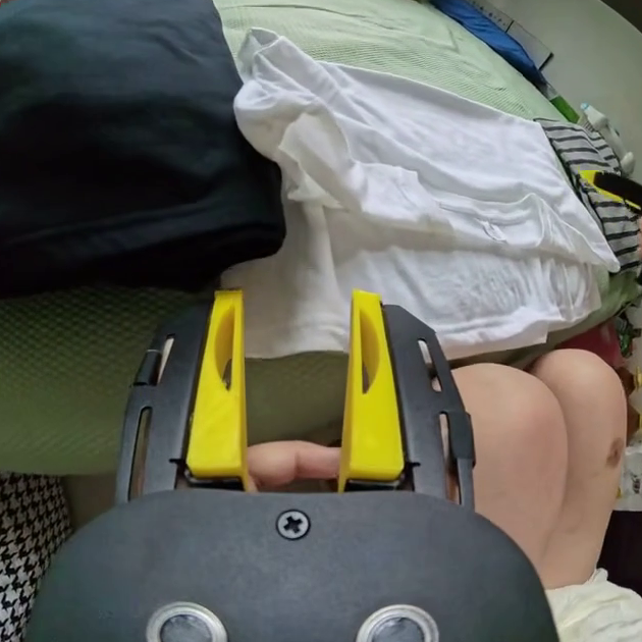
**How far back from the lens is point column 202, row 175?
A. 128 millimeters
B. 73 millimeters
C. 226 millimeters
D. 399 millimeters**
A. 128 millimeters

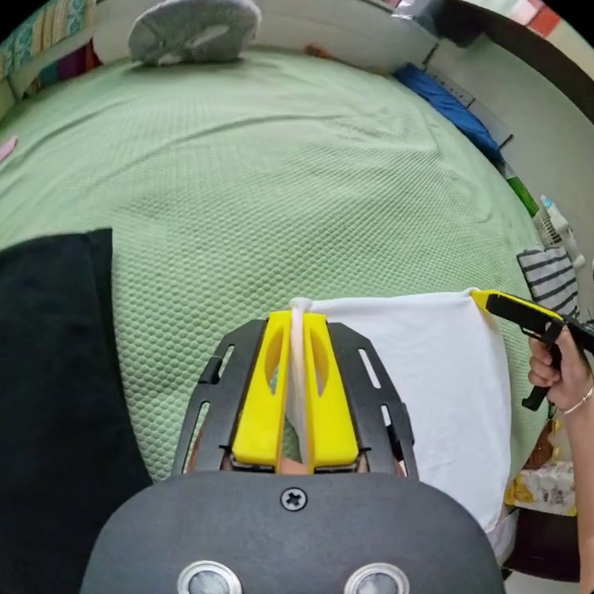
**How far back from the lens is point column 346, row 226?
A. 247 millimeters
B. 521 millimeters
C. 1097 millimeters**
A. 247 millimeters

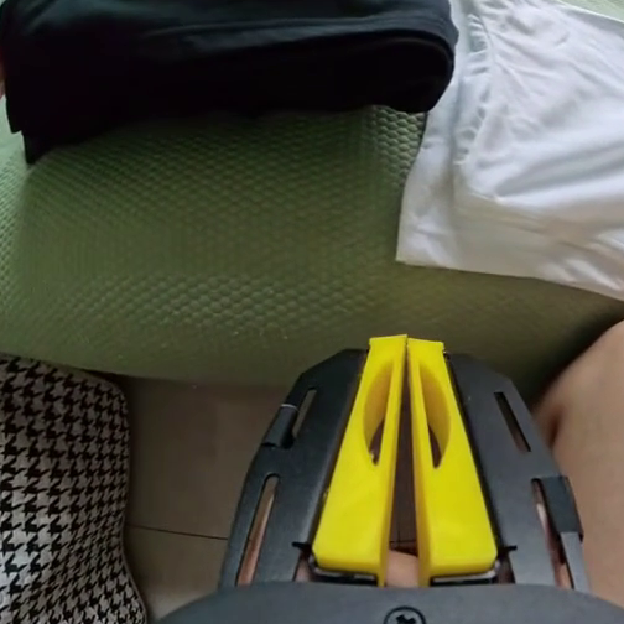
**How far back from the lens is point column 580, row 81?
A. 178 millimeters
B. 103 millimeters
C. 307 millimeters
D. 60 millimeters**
A. 178 millimeters

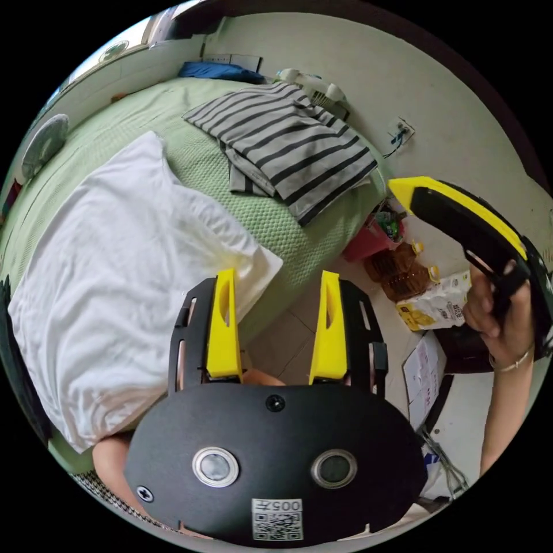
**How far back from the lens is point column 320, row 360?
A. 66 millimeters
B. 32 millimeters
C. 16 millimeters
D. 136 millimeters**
A. 66 millimeters

